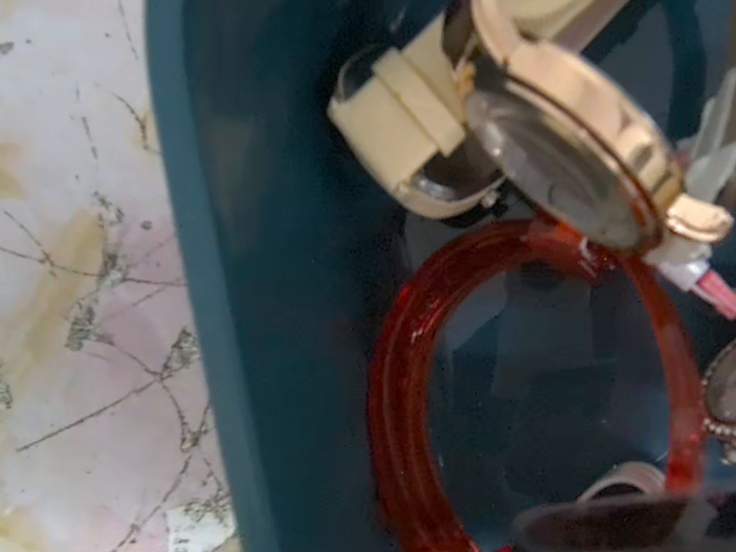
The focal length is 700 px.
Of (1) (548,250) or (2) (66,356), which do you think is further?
(2) (66,356)

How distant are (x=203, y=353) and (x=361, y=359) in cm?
4.7

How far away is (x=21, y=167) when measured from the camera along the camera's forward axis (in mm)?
182

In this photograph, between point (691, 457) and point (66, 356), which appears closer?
point (691, 457)

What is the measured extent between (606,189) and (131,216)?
119 mm

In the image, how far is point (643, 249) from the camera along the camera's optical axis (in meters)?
0.101

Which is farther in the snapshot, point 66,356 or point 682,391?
point 66,356

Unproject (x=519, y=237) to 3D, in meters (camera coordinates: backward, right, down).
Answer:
(-0.143, 0.032, -0.007)

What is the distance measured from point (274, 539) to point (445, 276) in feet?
0.218

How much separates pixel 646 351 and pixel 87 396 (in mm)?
132

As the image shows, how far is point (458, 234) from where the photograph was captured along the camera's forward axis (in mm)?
151

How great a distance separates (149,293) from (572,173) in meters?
0.112

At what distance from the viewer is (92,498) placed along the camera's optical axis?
0.590ft

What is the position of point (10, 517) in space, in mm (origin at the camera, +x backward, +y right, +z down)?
(-185, -87, 58)

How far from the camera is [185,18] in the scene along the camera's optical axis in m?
0.103

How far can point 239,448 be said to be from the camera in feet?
0.326

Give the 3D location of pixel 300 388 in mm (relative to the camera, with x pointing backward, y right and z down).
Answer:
(-116, -10, 18)

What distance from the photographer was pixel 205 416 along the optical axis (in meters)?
0.173

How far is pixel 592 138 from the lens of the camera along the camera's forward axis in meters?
0.091

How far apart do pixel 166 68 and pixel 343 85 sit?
3.9 centimetres

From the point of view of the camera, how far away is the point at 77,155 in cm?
17.9
